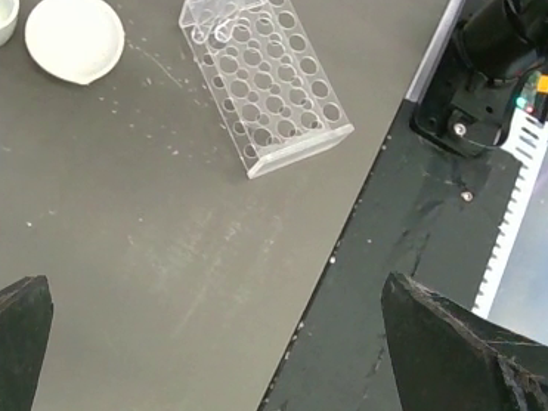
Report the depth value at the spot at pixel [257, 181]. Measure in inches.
around 16.7 inches
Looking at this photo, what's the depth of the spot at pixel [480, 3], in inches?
around 20.6 inches
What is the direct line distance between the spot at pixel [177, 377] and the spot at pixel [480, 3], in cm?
around 40.4 centimeters
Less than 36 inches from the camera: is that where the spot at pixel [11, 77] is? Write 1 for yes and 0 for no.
1
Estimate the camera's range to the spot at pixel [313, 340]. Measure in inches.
around 16.0 inches
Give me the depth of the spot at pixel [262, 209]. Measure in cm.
around 41.9 centimeters
